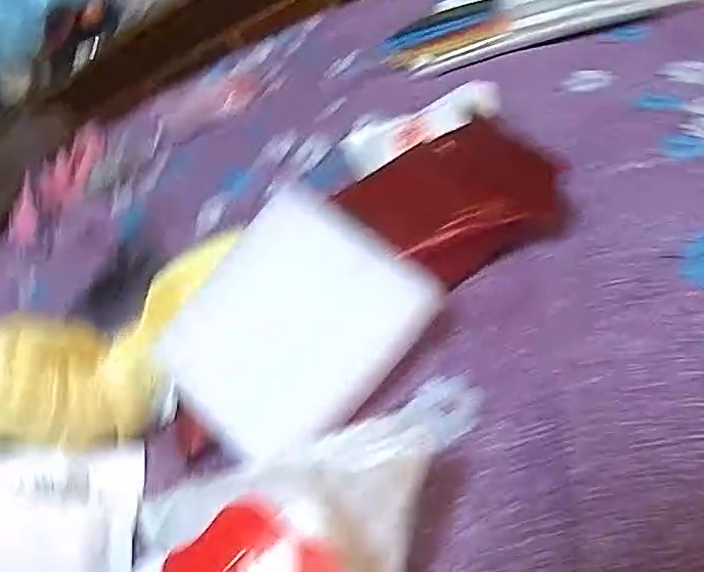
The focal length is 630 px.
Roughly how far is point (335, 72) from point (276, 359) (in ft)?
1.17

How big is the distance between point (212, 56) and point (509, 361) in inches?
44.55

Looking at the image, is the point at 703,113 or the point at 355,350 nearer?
the point at 355,350

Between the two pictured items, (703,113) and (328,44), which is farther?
(328,44)

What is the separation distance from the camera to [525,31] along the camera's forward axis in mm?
359

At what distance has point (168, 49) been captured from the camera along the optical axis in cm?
115.3

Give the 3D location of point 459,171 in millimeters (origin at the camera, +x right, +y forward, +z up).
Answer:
(41, 236, 44)

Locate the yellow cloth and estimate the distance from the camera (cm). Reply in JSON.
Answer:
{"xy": [39, 377], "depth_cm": 20.4}

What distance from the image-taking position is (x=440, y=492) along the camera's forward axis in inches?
6.36

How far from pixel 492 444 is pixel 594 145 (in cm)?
15.2

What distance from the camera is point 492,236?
0.21 meters

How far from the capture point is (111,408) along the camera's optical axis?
0.22m

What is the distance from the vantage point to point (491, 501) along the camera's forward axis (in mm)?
152

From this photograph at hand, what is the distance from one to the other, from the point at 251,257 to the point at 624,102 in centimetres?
19.0

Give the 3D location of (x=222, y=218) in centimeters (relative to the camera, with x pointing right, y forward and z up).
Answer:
(-7.6, 37.1, 4.2)

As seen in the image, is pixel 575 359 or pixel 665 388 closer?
pixel 665 388

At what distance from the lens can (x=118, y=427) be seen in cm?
22.0

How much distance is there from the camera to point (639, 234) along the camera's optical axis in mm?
201

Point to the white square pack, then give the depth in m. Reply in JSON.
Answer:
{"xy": [305, 325], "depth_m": 0.192}
